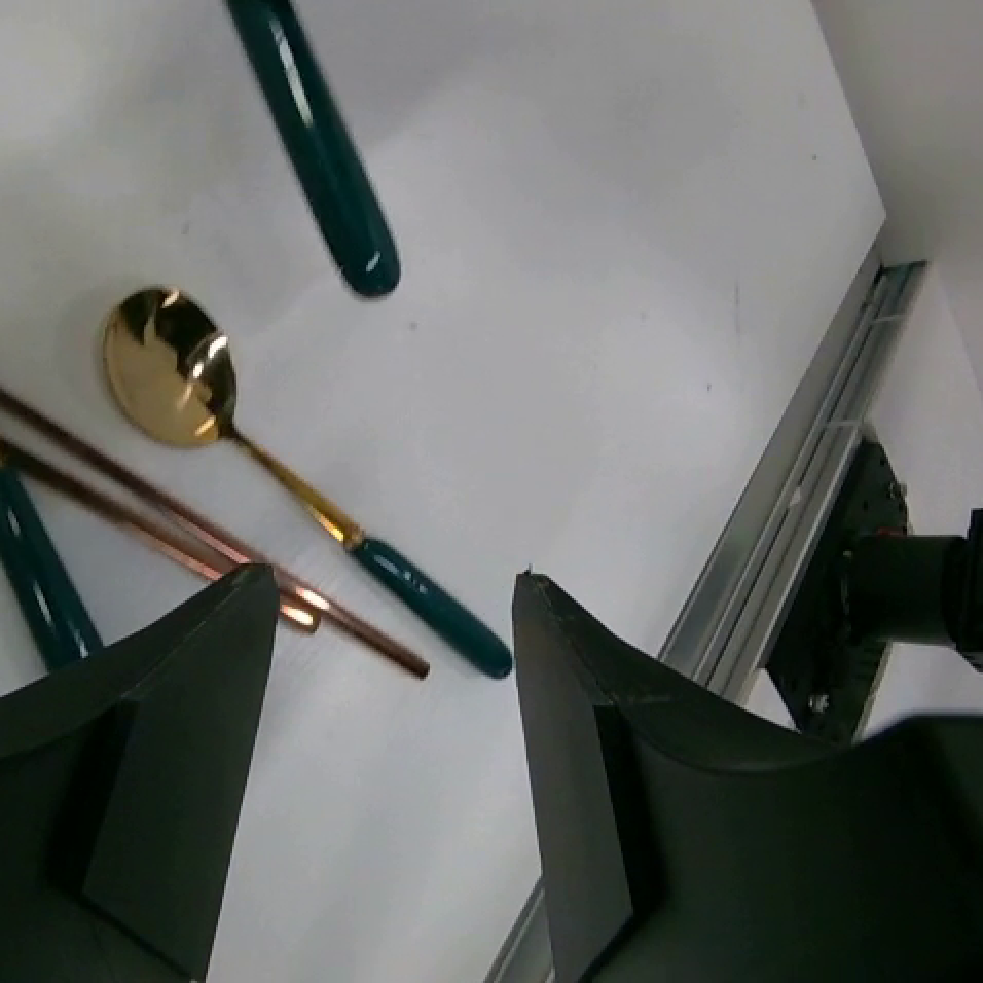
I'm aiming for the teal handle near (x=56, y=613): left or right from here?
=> left
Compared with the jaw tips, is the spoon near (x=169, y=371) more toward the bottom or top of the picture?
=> top
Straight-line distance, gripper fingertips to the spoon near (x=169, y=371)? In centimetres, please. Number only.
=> 10.3
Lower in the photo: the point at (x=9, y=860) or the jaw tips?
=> the point at (x=9, y=860)
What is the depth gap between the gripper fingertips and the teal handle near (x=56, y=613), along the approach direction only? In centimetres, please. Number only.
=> 2.1
